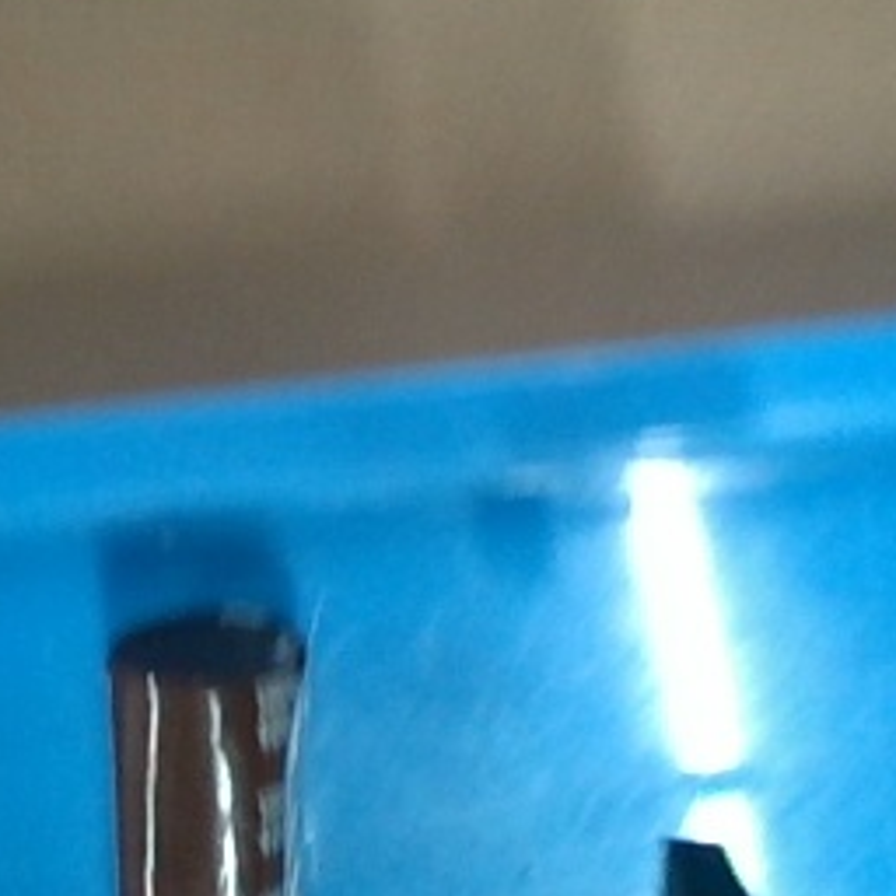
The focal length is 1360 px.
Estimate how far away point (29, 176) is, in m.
0.199
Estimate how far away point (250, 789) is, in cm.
19.0
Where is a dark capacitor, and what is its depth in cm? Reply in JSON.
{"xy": [201, 834], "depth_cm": 18.9}
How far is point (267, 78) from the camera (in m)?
0.194
